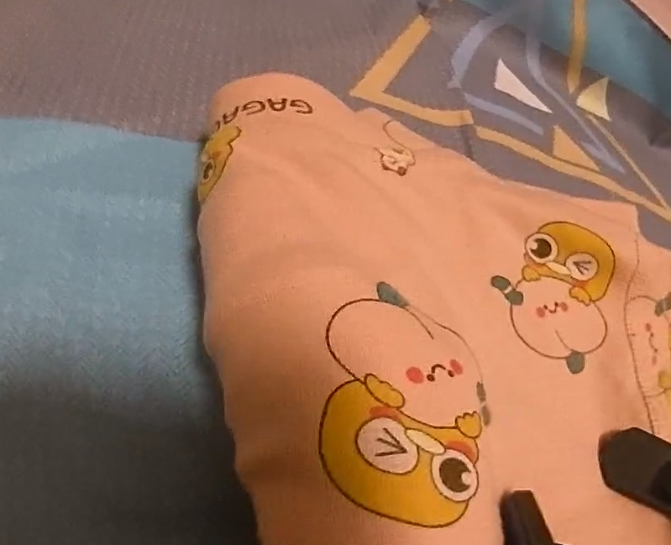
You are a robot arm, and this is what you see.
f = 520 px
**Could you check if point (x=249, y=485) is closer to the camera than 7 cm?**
No

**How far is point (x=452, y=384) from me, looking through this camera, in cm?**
9.7 cm, roughly.

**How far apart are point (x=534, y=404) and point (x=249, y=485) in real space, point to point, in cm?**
The distance is about 8.1 cm.

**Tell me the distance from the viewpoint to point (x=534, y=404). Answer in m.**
Depth: 0.129 m.

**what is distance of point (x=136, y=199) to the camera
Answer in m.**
I'd say 0.134 m.

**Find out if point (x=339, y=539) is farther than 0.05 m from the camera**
Yes

